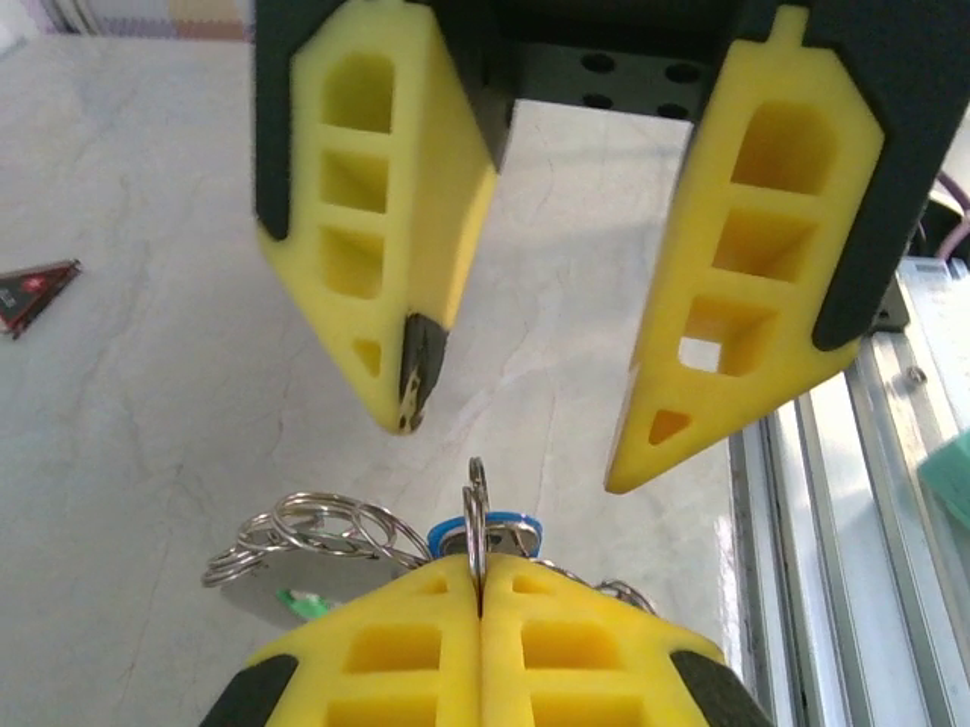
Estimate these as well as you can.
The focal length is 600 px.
How far apart sideways are the gripper tips and the dark red-edged triangle near x=28, y=288, and in what direction? (Unit: cm) Number only. Count right as positive.
-29.5
remaining end effector advance to the dark red-edged triangle near x=28, y=288? (Unit: cm) Number only.
30.4
